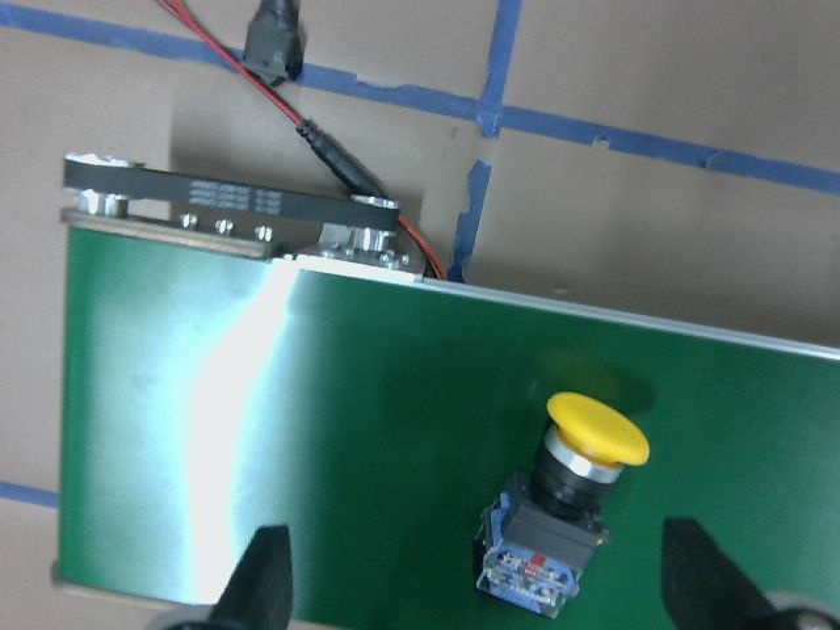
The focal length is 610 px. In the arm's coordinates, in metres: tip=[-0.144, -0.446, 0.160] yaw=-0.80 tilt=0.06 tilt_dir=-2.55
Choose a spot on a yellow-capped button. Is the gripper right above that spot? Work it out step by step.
Yellow-capped button: pixel (591, 425)
Going straight down, the gripper lands at: (459, 431)
Gap right in the image: about 0.046 m
Gap up in the image: about 0.010 m
Image right, in the arm's axes = (cos(yaw), sin(yaw)) = (cos(-0.80), sin(-0.80)) = (0.697, -0.717)
Image up, in the arm's axes = (-sin(yaw), cos(yaw)) = (0.717, 0.697)
Move = gap right * image right + gap up * image up = 0.046 * (0.697, -0.717) + 0.010 * (0.717, 0.697) = (0.039, -0.026) m
Target = tip + move = (-0.144, -0.446) + (0.039, -0.026) = (-0.105, -0.472) m
Distance to move = sqrt(0.039^2 + (-0.026)^2) = 0.047 m
Lined up (within 0.02 m)? 0.047 >= 0.02, so no
